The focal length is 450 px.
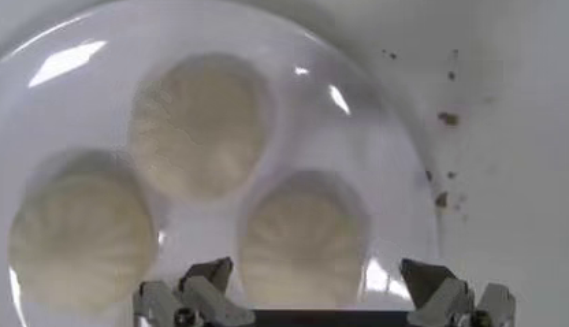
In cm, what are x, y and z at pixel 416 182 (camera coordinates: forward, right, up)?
(28.6, 8.5, -1.2)

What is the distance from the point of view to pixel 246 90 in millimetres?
279

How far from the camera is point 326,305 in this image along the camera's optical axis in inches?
11.37

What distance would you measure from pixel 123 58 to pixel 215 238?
0.12 meters

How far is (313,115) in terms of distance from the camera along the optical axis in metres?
0.28

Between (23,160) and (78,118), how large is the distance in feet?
0.13

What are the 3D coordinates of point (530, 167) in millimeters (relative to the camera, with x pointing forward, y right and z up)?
(299, 167, -3)

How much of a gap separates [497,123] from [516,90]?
0.03 meters

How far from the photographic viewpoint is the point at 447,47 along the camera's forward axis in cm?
29.3

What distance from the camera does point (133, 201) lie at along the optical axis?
0.913 feet

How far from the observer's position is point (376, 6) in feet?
0.95

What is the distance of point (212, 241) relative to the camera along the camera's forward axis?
0.28m

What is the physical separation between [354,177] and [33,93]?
19.9cm

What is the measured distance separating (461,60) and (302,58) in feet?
0.35

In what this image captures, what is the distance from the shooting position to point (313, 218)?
287 mm

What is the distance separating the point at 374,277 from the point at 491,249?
3.29 inches

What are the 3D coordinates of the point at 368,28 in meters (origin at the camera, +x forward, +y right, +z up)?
(0.289, 0.055, 0.088)

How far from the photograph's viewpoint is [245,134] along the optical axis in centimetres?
28.1
